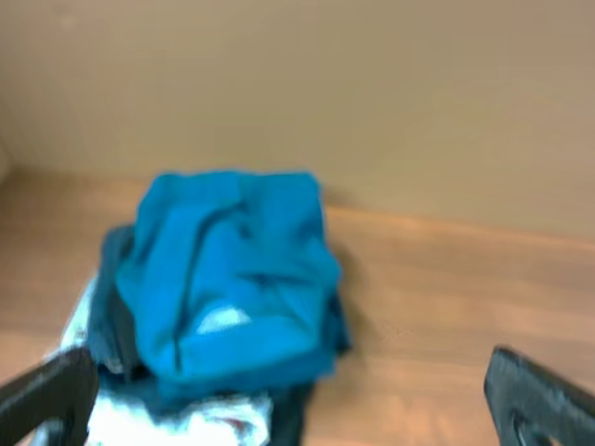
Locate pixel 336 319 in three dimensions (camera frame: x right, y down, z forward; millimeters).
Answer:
(42, 103, 432)

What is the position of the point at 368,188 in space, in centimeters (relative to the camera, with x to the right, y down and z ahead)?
(10.6, -5.1, 60.3)

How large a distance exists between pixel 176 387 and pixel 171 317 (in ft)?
0.19

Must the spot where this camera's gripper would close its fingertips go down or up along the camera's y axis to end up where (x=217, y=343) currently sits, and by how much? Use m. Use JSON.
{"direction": "down", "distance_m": 0.067}

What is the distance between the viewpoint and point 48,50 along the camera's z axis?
1.619ft

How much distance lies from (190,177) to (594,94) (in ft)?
1.50

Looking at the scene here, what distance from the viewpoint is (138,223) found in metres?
0.40

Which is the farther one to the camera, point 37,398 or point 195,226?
point 195,226

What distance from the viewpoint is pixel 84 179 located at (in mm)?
660

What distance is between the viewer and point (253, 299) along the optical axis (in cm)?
35.7

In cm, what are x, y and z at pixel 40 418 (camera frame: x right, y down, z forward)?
(-4.8, 3.7, 7.4)

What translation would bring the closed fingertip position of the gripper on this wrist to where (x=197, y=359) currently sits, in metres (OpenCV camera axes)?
(-0.080, 0.079, 0.234)

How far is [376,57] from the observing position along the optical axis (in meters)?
0.45

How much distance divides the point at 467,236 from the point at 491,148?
5.99 inches

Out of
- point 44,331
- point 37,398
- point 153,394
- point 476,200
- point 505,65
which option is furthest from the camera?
point 476,200

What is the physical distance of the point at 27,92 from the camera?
54.8 cm

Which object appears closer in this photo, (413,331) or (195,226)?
(195,226)

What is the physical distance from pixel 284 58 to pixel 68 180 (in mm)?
427

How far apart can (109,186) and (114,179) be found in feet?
0.05

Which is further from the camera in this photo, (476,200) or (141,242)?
(476,200)

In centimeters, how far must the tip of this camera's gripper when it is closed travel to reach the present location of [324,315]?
27.9

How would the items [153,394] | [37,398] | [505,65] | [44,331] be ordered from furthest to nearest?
[44,331]
[505,65]
[153,394]
[37,398]

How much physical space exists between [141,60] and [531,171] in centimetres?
52.5

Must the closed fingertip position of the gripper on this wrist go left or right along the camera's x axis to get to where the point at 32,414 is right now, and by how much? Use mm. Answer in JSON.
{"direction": "left", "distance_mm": 46}

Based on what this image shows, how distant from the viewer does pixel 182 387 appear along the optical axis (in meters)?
0.33

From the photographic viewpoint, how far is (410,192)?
1.967 ft

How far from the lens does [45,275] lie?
535 millimetres
